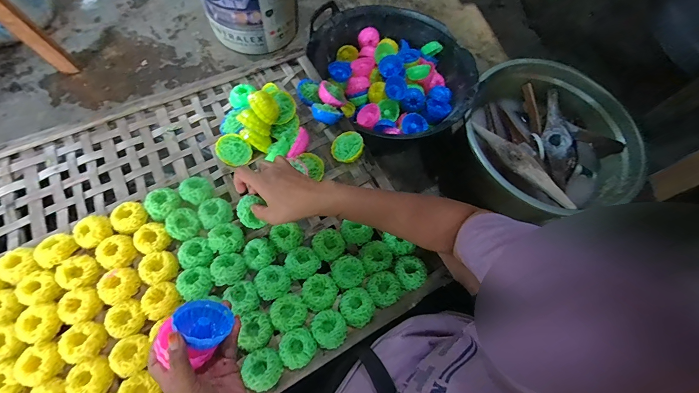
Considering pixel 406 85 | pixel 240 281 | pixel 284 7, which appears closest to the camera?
pixel 240 281

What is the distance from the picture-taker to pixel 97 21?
3.304 feet

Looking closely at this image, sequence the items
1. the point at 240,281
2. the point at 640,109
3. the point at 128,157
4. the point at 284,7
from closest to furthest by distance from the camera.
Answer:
the point at 240,281
the point at 128,157
the point at 284,7
the point at 640,109

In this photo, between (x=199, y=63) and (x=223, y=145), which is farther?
(x=199, y=63)

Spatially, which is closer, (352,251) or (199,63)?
(352,251)

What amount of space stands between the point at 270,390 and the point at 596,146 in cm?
89.8

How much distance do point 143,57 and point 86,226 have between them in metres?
0.67

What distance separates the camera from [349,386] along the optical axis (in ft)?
1.40

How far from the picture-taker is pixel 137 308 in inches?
18.50

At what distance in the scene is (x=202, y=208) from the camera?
538 mm

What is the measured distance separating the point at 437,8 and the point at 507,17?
0.27m

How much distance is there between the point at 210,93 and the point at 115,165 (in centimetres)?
22.4

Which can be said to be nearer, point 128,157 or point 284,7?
point 128,157

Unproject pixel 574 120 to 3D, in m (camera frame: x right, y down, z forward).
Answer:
(0.587, -0.198, 0.846)

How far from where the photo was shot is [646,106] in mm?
984

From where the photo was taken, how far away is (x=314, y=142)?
0.64 meters

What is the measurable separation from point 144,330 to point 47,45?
2.792ft

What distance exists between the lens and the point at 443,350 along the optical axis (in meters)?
0.34

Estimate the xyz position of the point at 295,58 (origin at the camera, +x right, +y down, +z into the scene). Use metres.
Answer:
(-0.121, -0.309, 0.727)

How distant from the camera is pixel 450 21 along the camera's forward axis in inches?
43.41

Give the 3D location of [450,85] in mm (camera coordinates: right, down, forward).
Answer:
(265, -290, 847)

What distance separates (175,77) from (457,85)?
78.4 centimetres

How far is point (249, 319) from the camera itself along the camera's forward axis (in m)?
0.46
